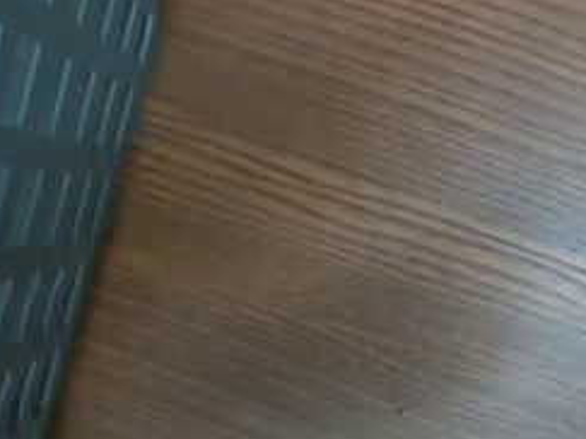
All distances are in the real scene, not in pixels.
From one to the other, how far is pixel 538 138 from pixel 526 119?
11mm

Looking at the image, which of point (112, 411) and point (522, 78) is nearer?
point (522, 78)

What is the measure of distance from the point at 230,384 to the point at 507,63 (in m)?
0.198

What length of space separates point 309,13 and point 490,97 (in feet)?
0.300

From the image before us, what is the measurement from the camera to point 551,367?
0.350 metres

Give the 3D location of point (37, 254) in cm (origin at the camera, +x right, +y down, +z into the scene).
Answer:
(-8.9, 1.4, 31.3)

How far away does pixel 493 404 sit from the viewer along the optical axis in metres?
0.355

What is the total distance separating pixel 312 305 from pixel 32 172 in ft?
0.450

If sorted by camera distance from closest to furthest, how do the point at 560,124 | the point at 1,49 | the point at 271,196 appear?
1. the point at 1,49
2. the point at 560,124
3. the point at 271,196

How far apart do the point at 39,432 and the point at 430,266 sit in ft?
0.615

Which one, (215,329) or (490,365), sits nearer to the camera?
(490,365)

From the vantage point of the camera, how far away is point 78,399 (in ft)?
1.292

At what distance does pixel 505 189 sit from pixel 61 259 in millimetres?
190

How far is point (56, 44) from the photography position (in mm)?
280

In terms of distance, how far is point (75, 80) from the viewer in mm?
304

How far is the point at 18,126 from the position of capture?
0.269 metres

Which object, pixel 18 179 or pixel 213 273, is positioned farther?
pixel 213 273

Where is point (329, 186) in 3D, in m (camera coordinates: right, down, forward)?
(0.018, -0.015, 0.372)

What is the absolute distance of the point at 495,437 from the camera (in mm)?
354

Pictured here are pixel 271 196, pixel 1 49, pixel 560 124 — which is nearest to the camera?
pixel 1 49

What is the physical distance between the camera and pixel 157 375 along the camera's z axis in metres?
0.387

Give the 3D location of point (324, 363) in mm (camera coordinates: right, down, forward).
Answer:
(15, 67, 371)

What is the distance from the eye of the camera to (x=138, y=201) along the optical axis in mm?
389
